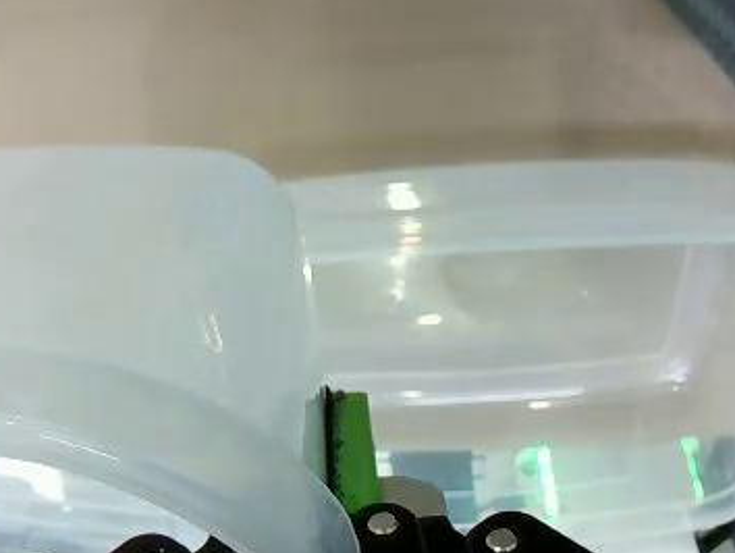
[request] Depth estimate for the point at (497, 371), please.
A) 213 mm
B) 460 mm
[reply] B
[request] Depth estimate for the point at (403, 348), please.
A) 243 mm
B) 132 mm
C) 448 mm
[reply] C
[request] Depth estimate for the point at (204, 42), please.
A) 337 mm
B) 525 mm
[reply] A
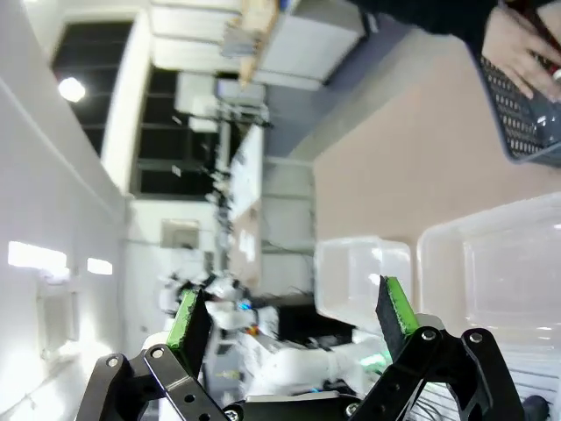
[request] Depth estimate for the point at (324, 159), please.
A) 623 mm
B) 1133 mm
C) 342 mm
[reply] B
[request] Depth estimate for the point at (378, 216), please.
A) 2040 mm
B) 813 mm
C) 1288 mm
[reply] B
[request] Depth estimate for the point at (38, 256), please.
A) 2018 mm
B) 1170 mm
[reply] A
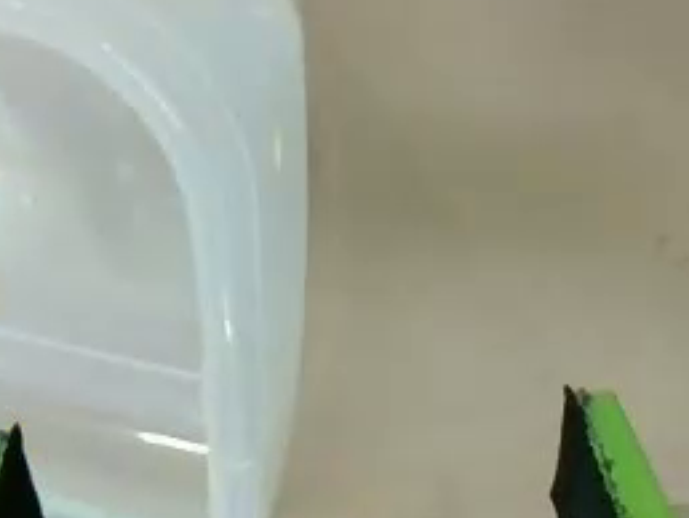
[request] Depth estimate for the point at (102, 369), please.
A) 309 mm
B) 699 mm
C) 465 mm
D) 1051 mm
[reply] A
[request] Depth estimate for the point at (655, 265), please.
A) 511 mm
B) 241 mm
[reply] B
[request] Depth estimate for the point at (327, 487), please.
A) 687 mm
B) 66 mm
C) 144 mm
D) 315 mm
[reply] D
